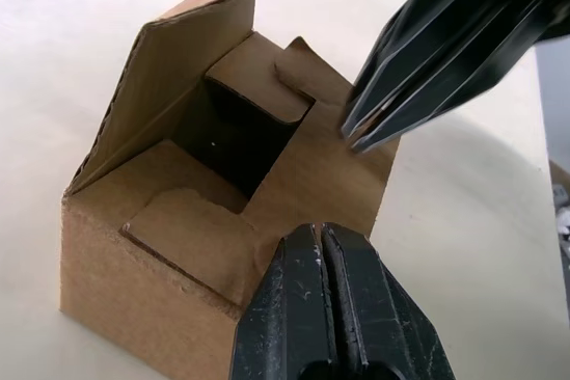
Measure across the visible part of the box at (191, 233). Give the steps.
Physical size ≈ 12.1 cm
Endpoints: (121, 345), (308, 47)
Apparent size = sqrt((308 - 121)^2 + (345 - 47)^2) = 352 px
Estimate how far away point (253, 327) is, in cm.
6.3
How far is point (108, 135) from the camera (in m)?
0.09
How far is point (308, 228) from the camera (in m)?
0.09
